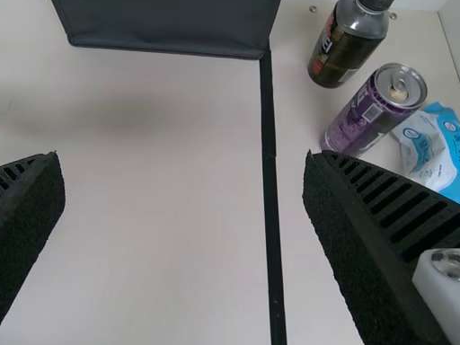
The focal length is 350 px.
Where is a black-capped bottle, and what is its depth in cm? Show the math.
Pixel: (350, 36)
Edges: (328, 18), (379, 44)
Apparent size = √((379 - 328)² + (44 - 18)²) = 57 px
Physical size ≈ 7.2 cm
Distance from the camera = focal length · physical size / apparent size = 350 · 7.2 / 57 = 44.2 cm
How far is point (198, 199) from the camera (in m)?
0.44
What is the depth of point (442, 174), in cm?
41.7
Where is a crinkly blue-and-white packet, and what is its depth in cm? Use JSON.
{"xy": [442, 154], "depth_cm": 41.6}
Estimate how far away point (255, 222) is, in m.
0.44
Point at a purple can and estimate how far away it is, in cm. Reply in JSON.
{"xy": [370, 113], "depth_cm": 37.1}
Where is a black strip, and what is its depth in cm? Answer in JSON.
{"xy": [269, 148], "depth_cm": 48.1}
